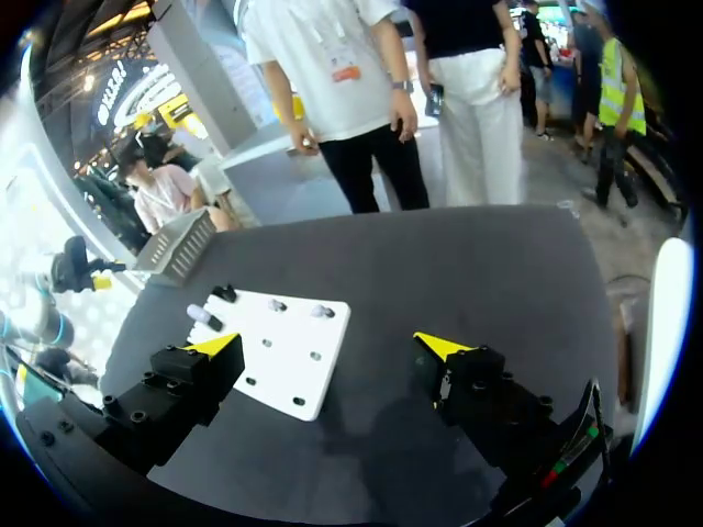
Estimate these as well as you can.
**distance camera the surface at [330, 184]
[a] 3.69 m [b] 1.93 m [c] 7.04 m**
b

**How far away does the surface at [513, 368] sit from the point where this was shot?
[a] 0.17 m [b] 0.08 m**
a

**Report the point-to-point distance between the surface at [397, 206] and the surface at [355, 135].
[a] 0.26 m [b] 0.91 m [c] 0.14 m [d] 0.49 m**
d

